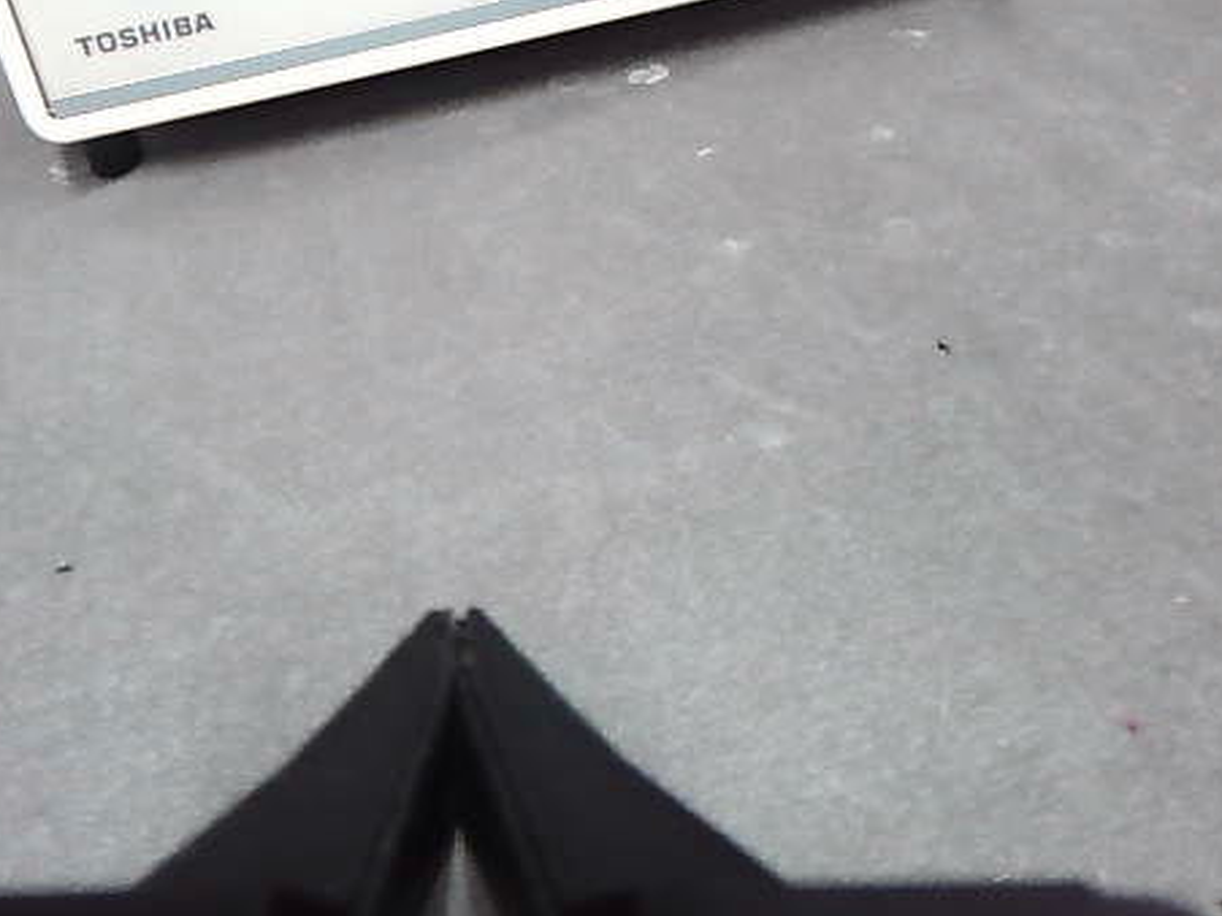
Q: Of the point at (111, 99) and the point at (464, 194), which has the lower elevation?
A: The point at (464, 194).
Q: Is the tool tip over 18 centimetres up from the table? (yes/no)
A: No.
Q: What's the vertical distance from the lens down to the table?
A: 20.4 centimetres.
